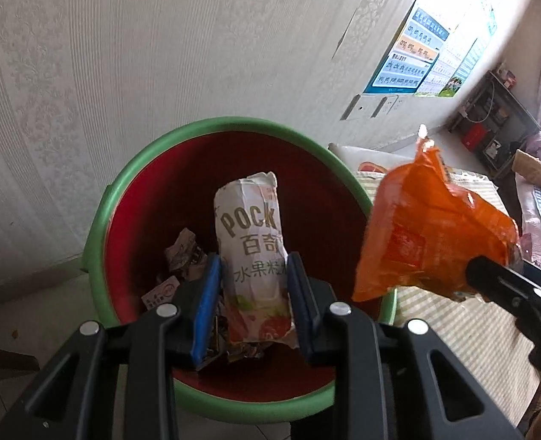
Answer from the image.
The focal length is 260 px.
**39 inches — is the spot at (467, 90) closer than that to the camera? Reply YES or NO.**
NO

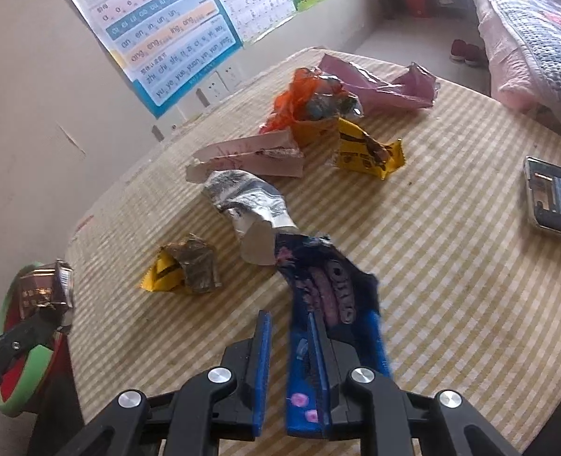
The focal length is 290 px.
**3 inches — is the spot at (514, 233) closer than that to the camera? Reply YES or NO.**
NO

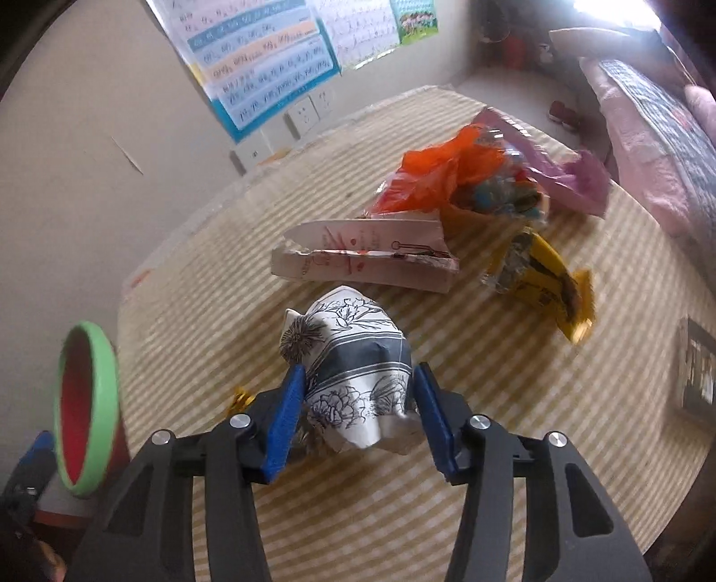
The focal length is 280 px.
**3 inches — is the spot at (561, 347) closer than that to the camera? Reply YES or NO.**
NO

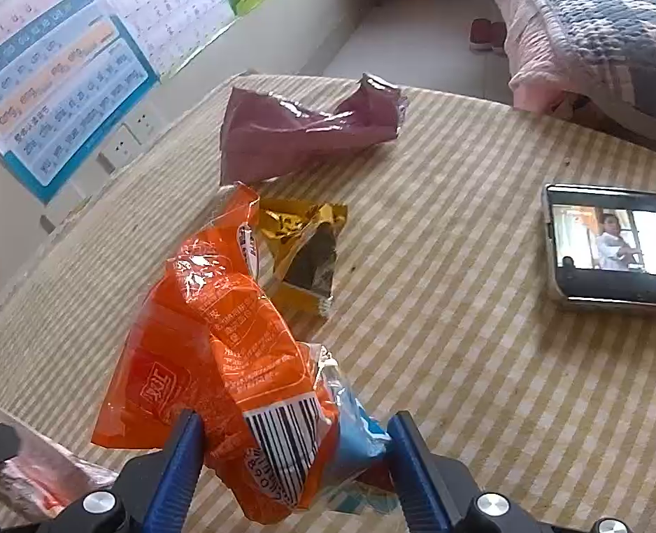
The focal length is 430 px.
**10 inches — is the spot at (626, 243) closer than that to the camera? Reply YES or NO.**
YES

